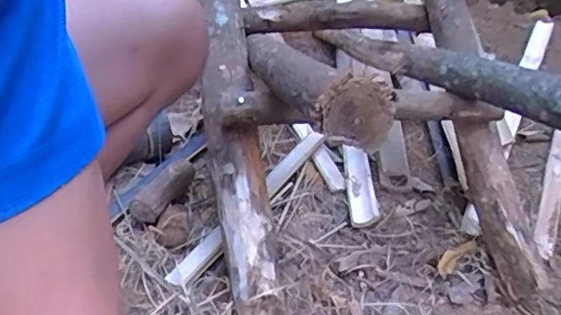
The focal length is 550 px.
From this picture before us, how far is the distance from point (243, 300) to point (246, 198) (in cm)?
12.1

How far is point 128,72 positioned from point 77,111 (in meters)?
0.195

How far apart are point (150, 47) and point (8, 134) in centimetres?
22.3

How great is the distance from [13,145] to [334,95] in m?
0.245

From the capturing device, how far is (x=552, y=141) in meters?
1.035

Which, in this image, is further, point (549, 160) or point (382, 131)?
point (549, 160)

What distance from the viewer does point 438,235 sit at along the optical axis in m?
0.799

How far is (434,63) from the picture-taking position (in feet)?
2.549

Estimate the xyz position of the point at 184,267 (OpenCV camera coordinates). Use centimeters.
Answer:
(-13.0, 14.8, 74.1)

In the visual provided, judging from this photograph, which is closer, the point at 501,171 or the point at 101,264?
the point at 101,264

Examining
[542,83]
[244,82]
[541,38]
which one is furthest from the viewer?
[541,38]

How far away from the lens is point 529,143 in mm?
1024

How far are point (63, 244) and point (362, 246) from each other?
22.45 inches

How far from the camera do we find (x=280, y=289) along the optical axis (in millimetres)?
679

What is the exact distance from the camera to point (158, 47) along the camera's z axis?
450 millimetres

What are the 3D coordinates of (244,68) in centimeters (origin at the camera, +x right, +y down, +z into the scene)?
(-4.8, -11.9, 73.3)

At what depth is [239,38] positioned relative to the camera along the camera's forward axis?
753 mm

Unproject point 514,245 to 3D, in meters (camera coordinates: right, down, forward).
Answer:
(0.309, 0.117, 0.725)

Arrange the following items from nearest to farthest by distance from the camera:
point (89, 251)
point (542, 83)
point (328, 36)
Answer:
point (89, 251), point (542, 83), point (328, 36)

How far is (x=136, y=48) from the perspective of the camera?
44.7 centimetres

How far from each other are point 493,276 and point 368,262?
6.72 inches

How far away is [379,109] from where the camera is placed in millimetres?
433
